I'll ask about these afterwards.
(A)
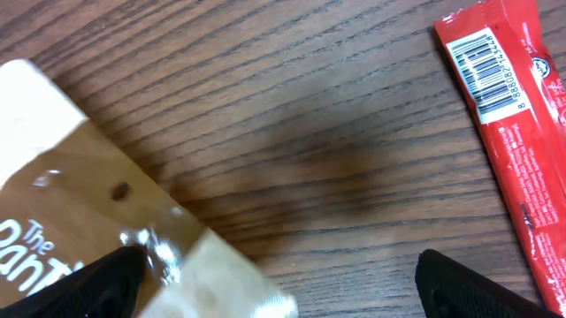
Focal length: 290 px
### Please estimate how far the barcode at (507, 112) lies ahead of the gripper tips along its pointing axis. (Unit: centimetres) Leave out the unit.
2.9

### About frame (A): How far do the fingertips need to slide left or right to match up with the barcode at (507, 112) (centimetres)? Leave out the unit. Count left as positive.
-8.2

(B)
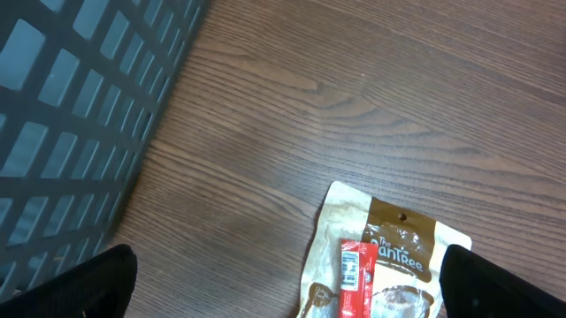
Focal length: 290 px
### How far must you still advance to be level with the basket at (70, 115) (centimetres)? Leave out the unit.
7.5

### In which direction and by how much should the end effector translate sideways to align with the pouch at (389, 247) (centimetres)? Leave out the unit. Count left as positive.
-10.0

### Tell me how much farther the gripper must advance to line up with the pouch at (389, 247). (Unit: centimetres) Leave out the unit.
13.4

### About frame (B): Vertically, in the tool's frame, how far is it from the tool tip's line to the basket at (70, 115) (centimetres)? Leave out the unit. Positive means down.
-2.7

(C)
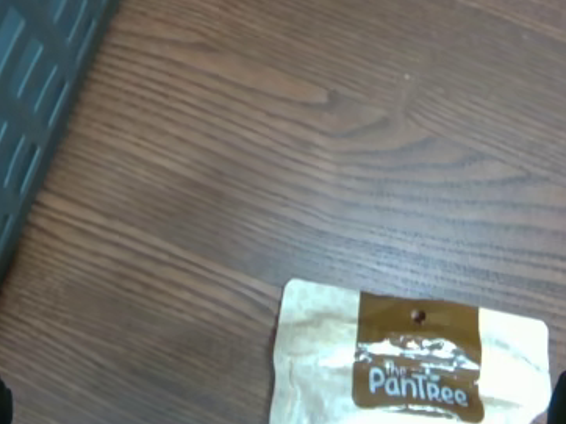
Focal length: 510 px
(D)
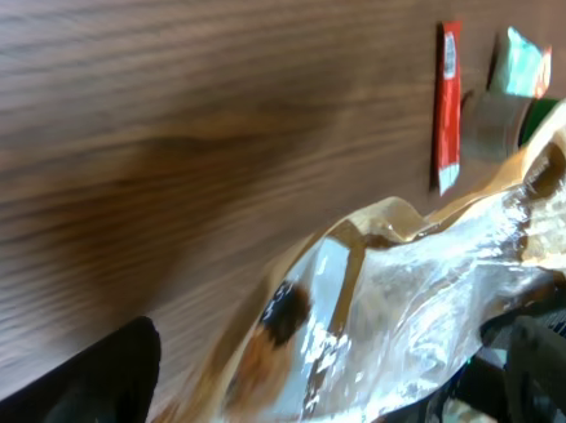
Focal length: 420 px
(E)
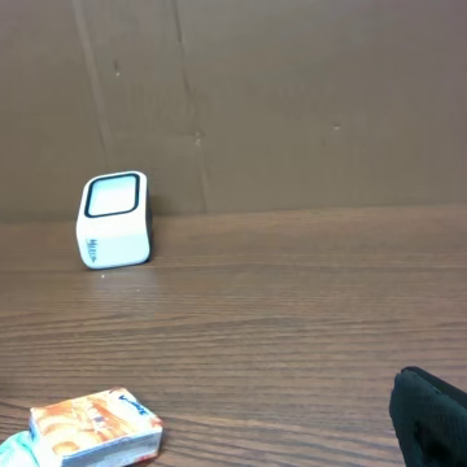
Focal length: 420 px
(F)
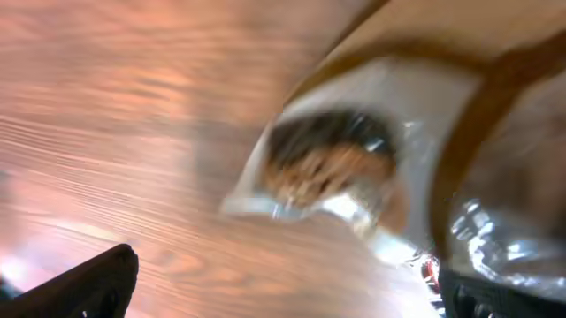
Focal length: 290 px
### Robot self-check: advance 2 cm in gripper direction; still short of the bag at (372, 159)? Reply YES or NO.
NO

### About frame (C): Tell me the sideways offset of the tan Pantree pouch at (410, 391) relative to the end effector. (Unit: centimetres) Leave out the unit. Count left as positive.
-7.6

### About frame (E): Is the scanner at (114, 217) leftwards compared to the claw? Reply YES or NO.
YES

